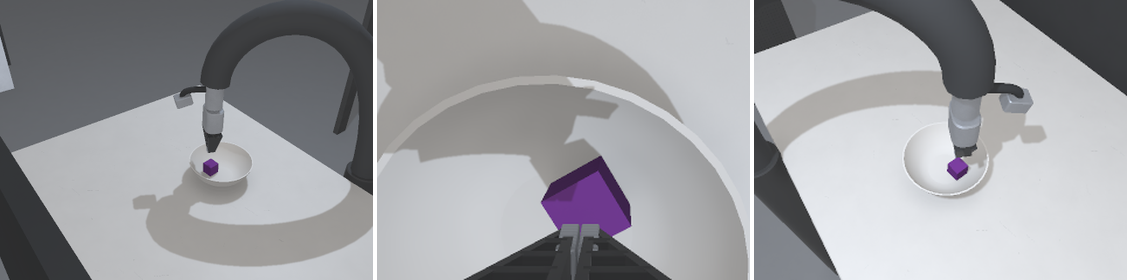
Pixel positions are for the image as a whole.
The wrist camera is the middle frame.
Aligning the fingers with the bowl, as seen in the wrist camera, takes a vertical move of 0.004 meters up.
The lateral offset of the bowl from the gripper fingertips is 0.045 meters to the left.
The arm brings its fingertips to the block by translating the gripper 0.001 meters to the right, 0.005 meters up and 0.039 meters forward.
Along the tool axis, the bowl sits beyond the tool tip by 0.069 meters.
